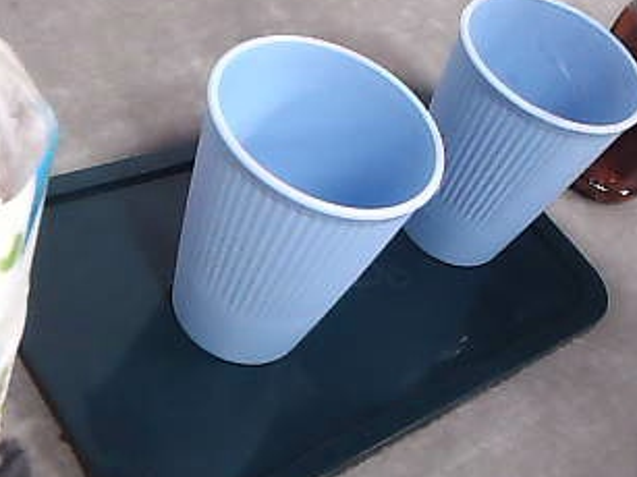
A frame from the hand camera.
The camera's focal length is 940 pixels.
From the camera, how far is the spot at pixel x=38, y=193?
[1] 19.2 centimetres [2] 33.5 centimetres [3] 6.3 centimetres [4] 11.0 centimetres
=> [1]
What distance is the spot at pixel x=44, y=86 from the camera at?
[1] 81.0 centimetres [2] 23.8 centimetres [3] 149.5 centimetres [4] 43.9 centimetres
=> [4]
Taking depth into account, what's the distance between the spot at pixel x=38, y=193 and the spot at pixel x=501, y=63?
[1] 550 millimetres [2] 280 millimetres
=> [2]
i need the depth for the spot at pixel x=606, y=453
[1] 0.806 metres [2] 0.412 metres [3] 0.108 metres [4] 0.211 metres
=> [2]
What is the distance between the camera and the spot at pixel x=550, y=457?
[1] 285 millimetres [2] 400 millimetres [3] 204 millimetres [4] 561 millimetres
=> [2]
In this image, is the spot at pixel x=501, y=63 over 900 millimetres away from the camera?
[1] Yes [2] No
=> [2]
